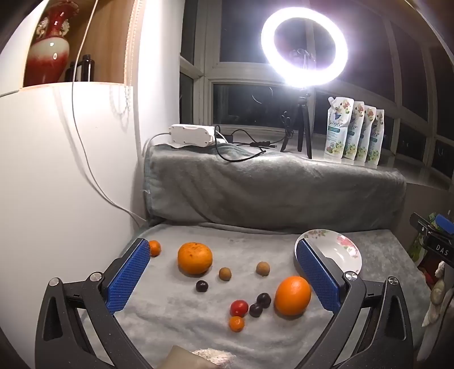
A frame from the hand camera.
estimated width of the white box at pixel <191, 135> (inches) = 2.1
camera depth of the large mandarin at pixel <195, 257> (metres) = 0.313
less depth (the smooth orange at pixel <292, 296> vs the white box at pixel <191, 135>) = smooth orange
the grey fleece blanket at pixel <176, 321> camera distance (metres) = 0.221
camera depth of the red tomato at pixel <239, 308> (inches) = 9.3
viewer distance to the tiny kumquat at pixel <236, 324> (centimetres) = 21.1
